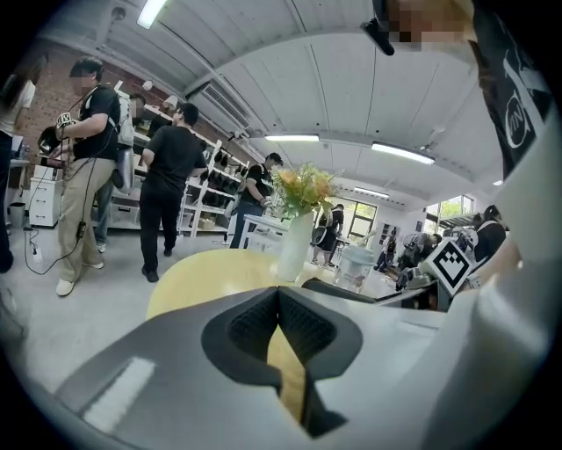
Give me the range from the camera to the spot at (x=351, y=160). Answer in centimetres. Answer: 333.8 centimetres.
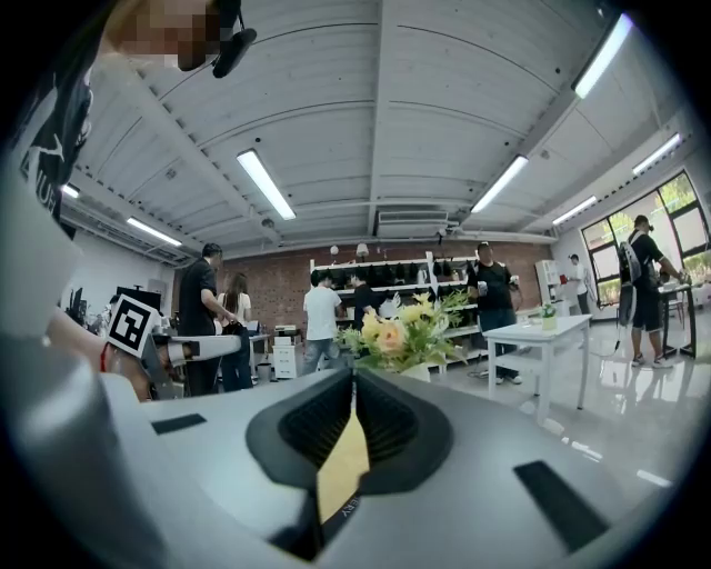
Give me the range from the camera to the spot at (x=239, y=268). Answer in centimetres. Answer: 348.2 centimetres.
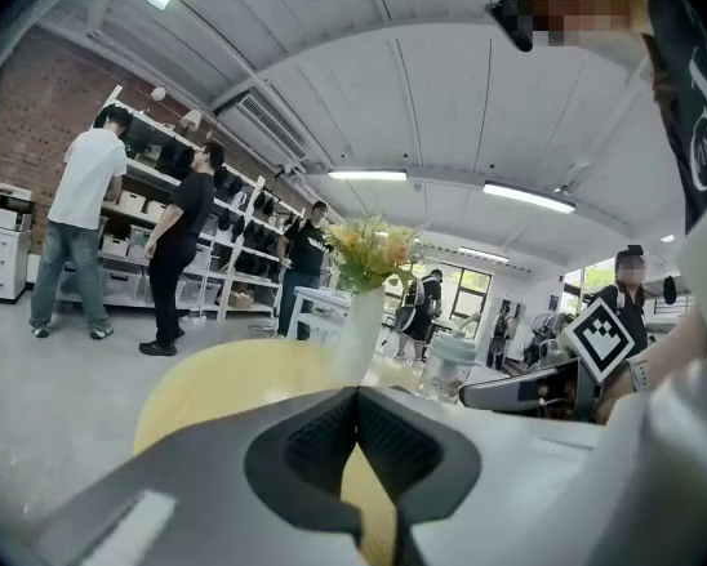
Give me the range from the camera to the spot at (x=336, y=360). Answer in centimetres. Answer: 34.5 centimetres.
